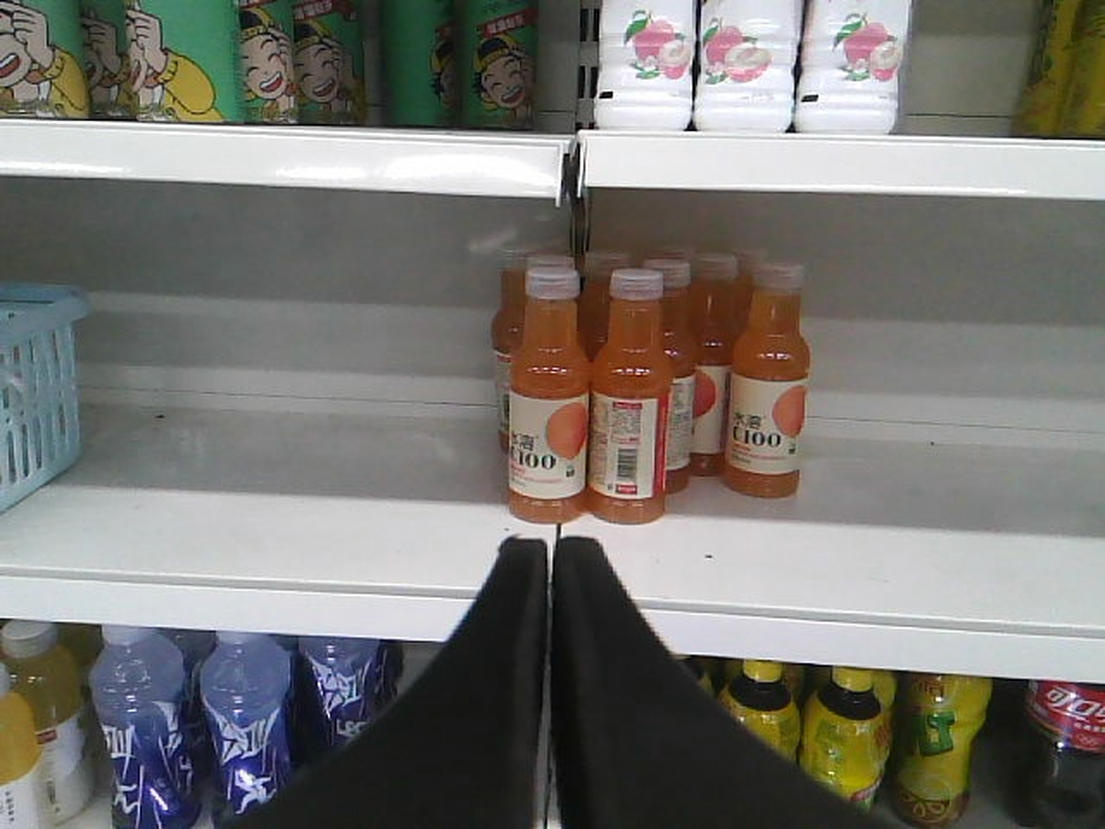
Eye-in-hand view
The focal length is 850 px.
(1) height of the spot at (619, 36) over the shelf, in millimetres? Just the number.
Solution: 353
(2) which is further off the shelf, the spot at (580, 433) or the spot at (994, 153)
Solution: spot at (994, 153)
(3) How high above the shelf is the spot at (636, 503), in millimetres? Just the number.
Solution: 20
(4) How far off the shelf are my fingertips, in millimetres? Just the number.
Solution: 246
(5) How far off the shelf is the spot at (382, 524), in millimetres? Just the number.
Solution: 0
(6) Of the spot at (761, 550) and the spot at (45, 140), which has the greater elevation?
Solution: spot at (45, 140)
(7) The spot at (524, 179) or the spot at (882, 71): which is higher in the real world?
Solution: spot at (882, 71)
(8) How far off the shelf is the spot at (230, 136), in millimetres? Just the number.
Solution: 291
